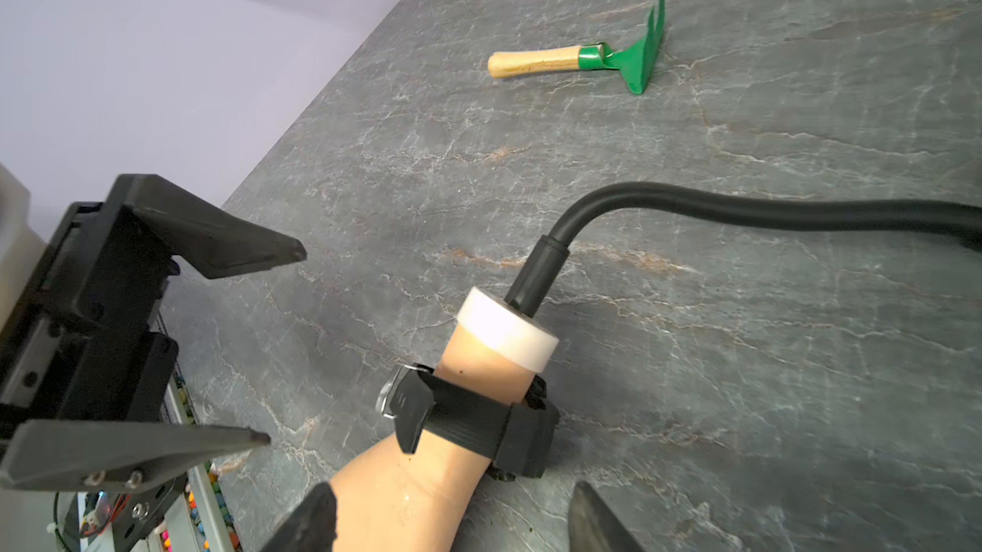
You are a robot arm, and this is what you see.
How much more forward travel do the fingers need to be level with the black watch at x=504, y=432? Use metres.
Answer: 0.063
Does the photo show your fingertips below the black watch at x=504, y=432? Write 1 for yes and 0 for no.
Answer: 1
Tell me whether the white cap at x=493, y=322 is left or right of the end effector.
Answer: right
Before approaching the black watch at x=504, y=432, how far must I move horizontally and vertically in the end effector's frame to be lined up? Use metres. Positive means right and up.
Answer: (0.024, -0.041)
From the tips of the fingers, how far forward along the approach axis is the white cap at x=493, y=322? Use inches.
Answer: 3.4
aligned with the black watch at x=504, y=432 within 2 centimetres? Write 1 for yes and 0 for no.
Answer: 0
